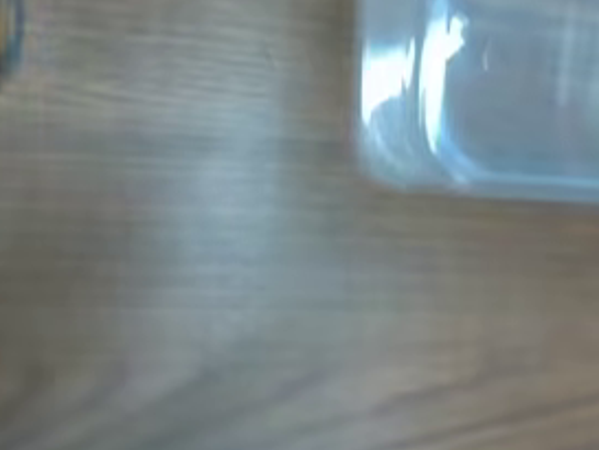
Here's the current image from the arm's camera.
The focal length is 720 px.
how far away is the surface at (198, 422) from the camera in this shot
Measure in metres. Close to 0.274 m.
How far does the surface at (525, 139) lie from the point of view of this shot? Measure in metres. Roughly 0.308 m from the viewpoint.
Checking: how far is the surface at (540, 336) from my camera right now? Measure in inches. About 12.1 in from the camera.
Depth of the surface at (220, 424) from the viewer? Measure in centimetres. Around 27.6 cm.
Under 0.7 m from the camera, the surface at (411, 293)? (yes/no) Yes
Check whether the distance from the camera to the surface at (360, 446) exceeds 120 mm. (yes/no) Yes
